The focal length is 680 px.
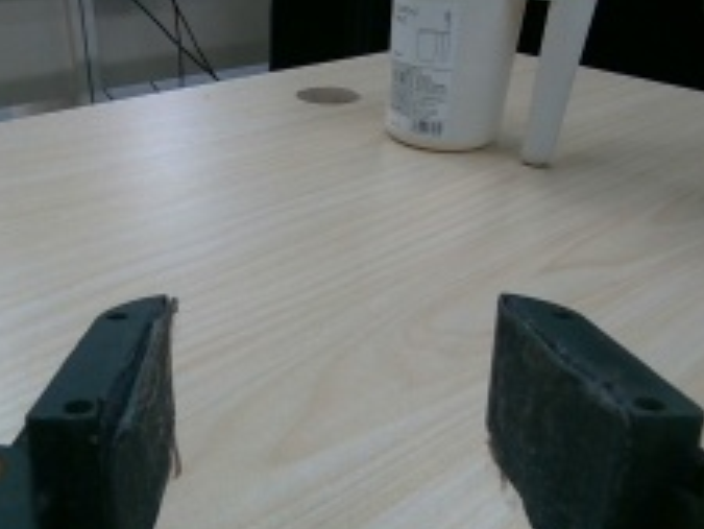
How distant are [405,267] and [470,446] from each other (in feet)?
0.341

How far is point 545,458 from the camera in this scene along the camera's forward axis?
0.292 ft

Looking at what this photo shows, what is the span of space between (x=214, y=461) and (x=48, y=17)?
4.962 ft

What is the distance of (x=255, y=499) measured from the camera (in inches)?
6.87

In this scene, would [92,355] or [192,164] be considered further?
[192,164]

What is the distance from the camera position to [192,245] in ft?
0.958

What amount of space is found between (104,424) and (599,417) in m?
0.054

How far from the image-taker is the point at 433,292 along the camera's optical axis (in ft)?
0.895

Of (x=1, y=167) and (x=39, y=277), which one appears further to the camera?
(x=1, y=167)

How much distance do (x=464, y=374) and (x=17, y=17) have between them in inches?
58.31

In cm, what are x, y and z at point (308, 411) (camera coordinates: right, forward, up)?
(-1.4, 20.6, -4.5)

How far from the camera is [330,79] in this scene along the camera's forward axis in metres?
0.552

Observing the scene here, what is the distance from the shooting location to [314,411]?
206 mm

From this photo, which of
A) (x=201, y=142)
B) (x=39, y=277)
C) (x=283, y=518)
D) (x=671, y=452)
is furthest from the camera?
(x=201, y=142)

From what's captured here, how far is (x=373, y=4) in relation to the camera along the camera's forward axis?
1.376 m

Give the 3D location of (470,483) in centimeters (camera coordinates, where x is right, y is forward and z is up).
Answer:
(3.2, 18.6, -6.0)

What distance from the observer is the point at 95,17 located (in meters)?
1.504

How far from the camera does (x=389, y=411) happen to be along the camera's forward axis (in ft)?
0.686

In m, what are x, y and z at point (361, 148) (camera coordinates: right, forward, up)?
(0.004, 0.413, 0.069)

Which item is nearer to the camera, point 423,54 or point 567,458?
point 567,458

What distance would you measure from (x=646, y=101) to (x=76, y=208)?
42.4 centimetres

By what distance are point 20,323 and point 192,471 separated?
9.9 cm

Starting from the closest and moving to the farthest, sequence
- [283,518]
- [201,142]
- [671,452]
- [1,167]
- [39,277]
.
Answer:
[671,452] → [283,518] → [39,277] → [1,167] → [201,142]
